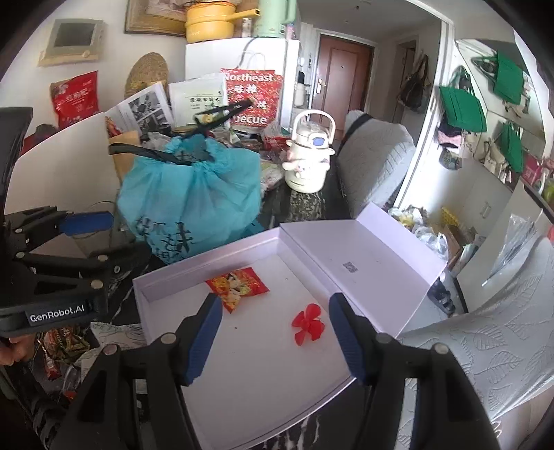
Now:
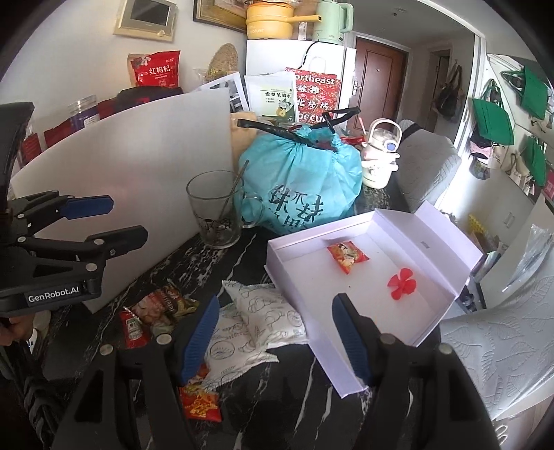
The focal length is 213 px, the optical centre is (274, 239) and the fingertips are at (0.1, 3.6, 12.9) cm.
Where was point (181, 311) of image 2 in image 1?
[69, 347]
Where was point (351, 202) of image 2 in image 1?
[248, 219]
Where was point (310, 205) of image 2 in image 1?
[172, 235]
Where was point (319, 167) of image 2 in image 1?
[178, 188]
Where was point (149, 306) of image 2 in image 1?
[48, 341]
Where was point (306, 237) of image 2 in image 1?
[178, 271]
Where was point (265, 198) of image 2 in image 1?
[134, 230]
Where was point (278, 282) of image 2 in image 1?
[144, 325]
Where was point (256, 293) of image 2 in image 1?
[114, 337]
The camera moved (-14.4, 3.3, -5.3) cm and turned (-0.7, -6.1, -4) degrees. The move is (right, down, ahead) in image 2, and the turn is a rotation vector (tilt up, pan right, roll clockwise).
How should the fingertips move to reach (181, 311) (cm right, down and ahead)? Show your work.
In image 1: (69, 347)
Lens distortion: too large to triangulate
Depth by eye: about 23.0 cm
Right of the camera: about -11.2 cm
Down from the camera: about 8.6 cm
Offset = (right, down, depth) - fingertips = (-11.2, 8.6, 23.0) - (0.1, 3.6, 12.9) = (-11.3, 5.0, 10.1) cm
Between the fingers? no
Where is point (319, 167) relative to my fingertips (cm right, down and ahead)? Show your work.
In image 1: (178, 188)
Lens distortion: too large to triangulate
Depth by eye: about 28.2 cm
Right of the camera: about 6.2 cm
Down from the camera: about -10.2 cm
Offset = (right, down, depth) - fingertips = (6.2, -10.2, 28.2) - (0.1, 3.6, 12.9) = (6.1, -13.8, 15.3) cm
Between the fingers? no
